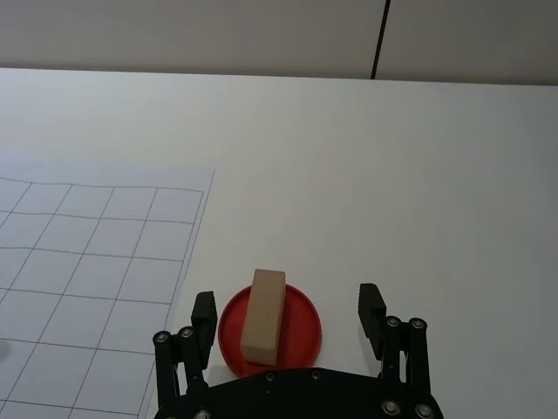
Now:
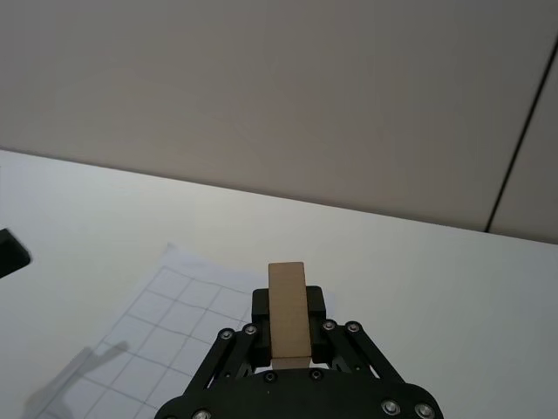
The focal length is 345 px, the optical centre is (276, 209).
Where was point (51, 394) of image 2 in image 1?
out of view
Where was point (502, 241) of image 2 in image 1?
[387, 86]
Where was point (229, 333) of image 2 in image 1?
on the gripper
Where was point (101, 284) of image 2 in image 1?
out of view
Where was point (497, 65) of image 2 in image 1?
out of view
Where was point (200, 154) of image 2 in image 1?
[15, 23]
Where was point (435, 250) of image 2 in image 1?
[320, 105]
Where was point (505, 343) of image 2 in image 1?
[390, 185]
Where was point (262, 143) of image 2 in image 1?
out of view
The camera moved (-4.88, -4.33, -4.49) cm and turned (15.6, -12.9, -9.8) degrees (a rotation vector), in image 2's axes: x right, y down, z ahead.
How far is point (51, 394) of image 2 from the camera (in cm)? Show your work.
Match in image 1: out of view, so can't triangulate
Depth by eye ~ 29.6 cm
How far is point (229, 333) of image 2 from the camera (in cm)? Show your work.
Match in image 1: it moves with the camera, so can't triangulate
Depth by eye ~ 15.3 cm
